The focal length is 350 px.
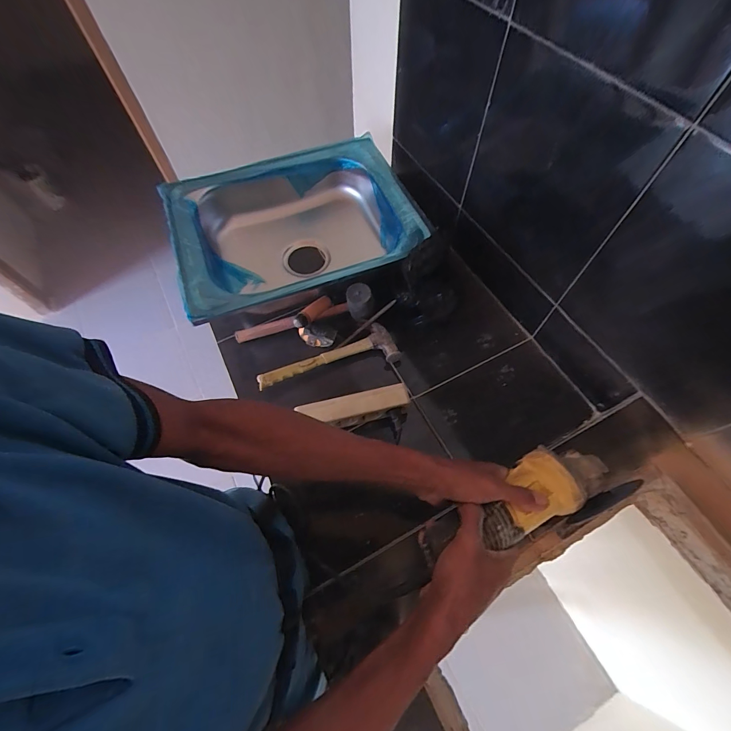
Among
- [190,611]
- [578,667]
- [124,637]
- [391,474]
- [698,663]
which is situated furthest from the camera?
[578,667]

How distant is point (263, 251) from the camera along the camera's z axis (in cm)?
84.1

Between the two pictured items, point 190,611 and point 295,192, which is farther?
point 295,192

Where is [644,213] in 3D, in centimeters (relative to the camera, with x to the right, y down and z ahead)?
(35.9, -19.6, 44.7)

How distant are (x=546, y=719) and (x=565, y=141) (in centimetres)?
165.5

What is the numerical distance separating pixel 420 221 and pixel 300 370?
39.4 centimetres

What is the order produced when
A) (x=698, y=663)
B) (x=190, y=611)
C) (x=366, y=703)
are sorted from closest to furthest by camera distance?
(x=190, y=611) < (x=366, y=703) < (x=698, y=663)

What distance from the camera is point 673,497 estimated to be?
0.491 metres

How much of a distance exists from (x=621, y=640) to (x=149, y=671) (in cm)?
129.4

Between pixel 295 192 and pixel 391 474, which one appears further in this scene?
pixel 295 192

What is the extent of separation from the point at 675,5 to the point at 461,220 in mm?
434

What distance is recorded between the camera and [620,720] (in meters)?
1.033

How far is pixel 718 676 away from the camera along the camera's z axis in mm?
780

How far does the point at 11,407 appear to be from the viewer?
0.188 metres

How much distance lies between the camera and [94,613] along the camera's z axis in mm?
171

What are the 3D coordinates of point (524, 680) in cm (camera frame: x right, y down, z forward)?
(55.3, 109.5, 121.0)

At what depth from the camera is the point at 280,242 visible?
876mm

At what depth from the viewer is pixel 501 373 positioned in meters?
0.693

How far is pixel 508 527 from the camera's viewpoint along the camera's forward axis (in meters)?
0.388

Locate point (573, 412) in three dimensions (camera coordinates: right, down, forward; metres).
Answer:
(0.394, 0.088, 0.657)

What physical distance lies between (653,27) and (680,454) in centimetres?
68.4

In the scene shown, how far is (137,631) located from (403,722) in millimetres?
343

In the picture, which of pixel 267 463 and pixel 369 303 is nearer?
pixel 267 463
